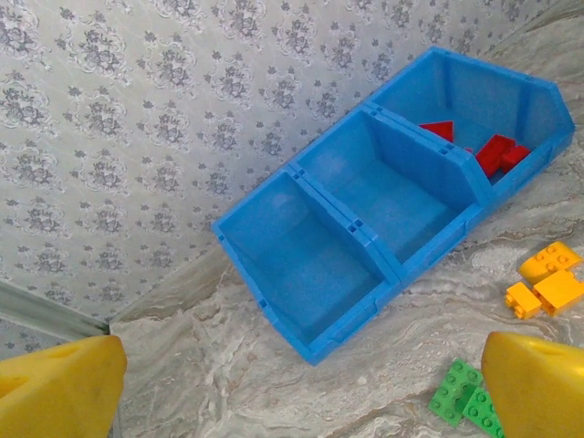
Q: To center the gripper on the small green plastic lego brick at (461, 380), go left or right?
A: Right
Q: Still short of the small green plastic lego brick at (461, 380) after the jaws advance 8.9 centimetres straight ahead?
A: Yes
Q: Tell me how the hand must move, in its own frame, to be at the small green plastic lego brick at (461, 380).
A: Right: 17.6 centimetres, down: 25.4 centimetres and forward: 20.7 centimetres
